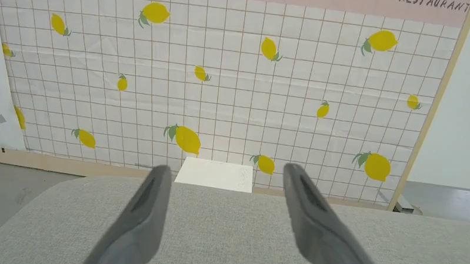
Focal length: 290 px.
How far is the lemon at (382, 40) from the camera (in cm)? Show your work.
True size: about 8.3 cm
Endpoints: (363, 44), (395, 38)
Size in pixels = sqrt((395 - 363)^2 + (44 - 38)^2) = 33 px
Distance from the camera = focal length * true size / size in pixels = 290 * 8.3 / 33 = 72.9 cm
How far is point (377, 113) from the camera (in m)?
0.820
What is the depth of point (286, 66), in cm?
79.9
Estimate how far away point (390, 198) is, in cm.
93.2
